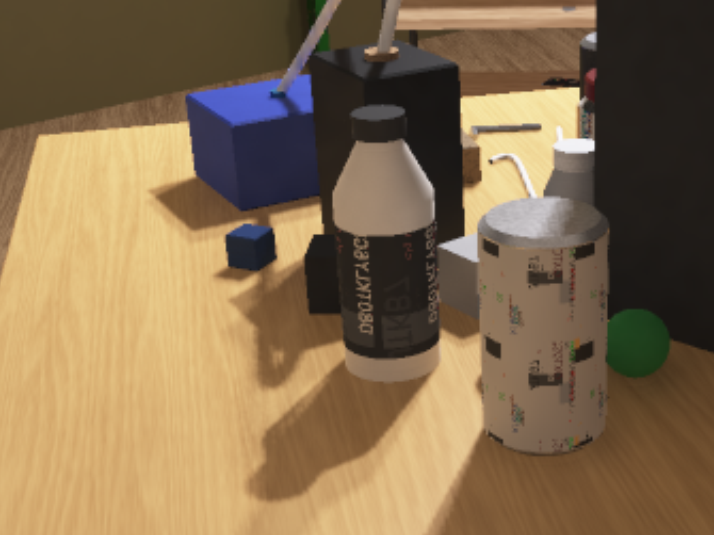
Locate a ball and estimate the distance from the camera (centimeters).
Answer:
[636, 342], 70.7 centimeters

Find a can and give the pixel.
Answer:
[544, 325]

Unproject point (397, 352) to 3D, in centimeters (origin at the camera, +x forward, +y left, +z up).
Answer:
(73.8, -2.4, -4.9)

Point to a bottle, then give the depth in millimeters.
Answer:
(386, 252), 714 millimeters

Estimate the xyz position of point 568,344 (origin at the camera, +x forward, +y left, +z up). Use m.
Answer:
(0.629, -0.105, -0.038)

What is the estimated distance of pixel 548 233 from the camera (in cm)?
61.5

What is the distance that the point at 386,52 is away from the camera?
867 mm

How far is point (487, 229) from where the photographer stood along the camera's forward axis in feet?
2.066

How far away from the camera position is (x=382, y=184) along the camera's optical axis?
27.80 inches

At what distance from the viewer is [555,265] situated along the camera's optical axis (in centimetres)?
61.1

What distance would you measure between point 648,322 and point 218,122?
442 mm

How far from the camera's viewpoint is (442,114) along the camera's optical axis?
858mm

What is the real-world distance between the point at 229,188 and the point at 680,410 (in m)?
0.470

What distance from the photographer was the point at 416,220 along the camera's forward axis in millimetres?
714

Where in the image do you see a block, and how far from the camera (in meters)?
[250,248], 0.908 meters

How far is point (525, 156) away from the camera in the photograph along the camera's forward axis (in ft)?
3.669
